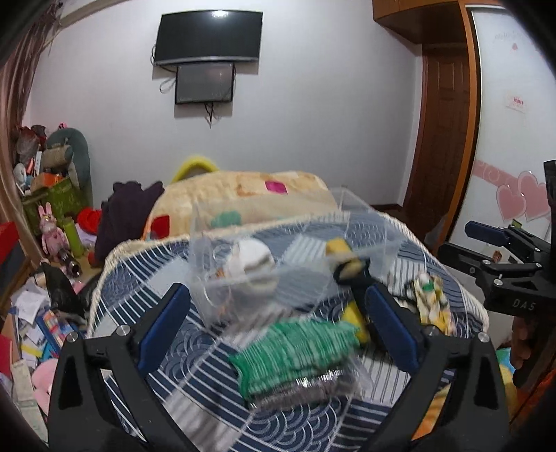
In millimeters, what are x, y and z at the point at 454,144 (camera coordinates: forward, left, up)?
(1393, -1653, 757)

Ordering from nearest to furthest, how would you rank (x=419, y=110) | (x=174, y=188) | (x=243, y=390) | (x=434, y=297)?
(x=243, y=390), (x=434, y=297), (x=174, y=188), (x=419, y=110)

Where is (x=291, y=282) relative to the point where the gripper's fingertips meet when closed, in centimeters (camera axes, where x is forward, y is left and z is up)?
(7.7, -1.3, -2.3)

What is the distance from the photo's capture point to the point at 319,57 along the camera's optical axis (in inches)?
50.60

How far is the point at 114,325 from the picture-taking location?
187 mm

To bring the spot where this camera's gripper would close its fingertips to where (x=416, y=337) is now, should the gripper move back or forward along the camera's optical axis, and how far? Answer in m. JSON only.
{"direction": "back", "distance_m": 0.072}

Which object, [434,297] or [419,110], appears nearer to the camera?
[434,297]

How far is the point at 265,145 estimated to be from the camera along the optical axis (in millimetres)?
1538

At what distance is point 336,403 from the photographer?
0.14m

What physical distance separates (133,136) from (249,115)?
0.87 metres

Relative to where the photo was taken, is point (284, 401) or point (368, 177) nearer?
point (284, 401)

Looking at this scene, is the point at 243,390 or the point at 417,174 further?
the point at 417,174

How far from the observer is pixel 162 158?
4.384ft

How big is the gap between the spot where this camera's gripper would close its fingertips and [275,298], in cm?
9.5

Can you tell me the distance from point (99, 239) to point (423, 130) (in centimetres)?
266.7

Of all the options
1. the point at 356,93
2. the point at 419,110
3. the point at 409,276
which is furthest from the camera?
the point at 419,110

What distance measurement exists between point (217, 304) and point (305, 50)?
1782mm

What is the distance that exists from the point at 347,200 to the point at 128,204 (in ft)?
2.29

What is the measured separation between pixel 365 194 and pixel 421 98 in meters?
1.31

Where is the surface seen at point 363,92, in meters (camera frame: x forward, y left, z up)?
(1.526, -0.755, 1.174)

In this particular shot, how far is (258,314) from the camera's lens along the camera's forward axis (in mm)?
226

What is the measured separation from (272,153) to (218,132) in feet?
1.47

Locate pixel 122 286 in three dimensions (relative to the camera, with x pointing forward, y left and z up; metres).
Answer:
(0.243, 0.229, -0.091)

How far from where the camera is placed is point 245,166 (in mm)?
1571

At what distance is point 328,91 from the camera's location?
4.776 feet

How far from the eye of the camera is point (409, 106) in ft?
5.62

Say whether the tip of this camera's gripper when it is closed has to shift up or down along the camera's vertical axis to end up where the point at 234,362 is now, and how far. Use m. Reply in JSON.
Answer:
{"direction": "down", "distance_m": 0.083}
